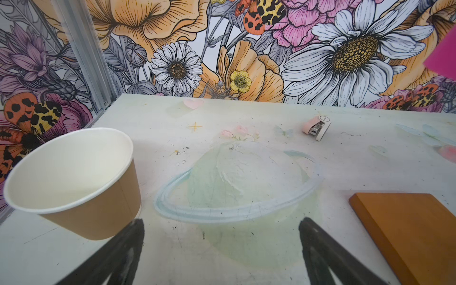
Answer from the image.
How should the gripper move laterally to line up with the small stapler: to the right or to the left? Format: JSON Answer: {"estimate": "right"}
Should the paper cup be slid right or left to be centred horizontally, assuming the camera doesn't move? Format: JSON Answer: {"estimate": "right"}
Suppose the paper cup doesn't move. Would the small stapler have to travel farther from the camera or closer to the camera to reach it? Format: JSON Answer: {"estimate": "closer"}
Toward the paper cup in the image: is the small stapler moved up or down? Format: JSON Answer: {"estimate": "down"}
